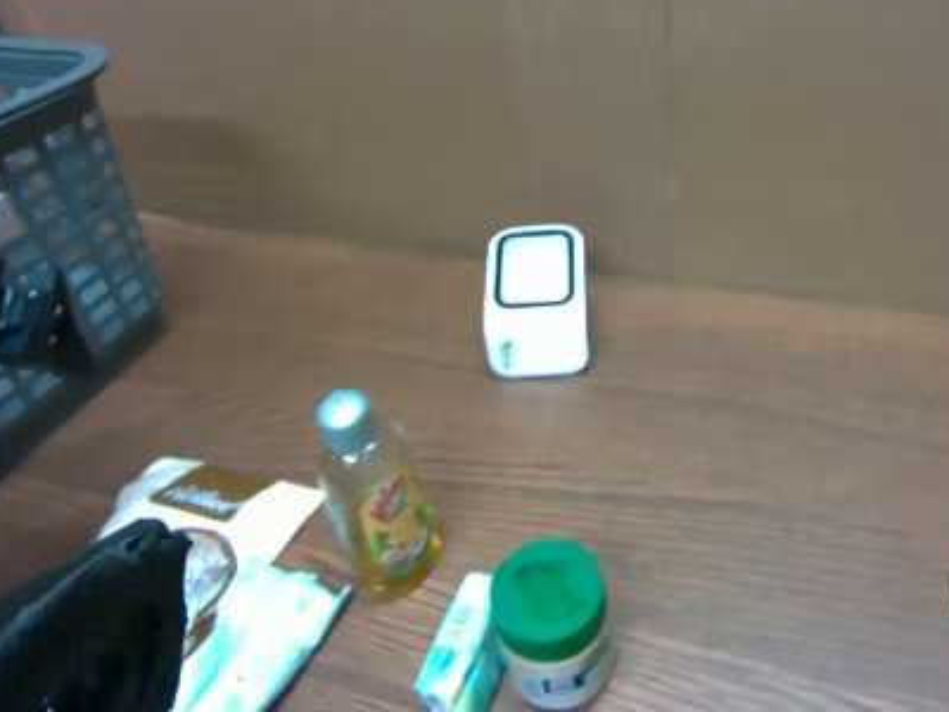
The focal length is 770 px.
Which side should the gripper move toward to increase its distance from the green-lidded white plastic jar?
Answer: right
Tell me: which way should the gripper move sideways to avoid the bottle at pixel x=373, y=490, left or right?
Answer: right
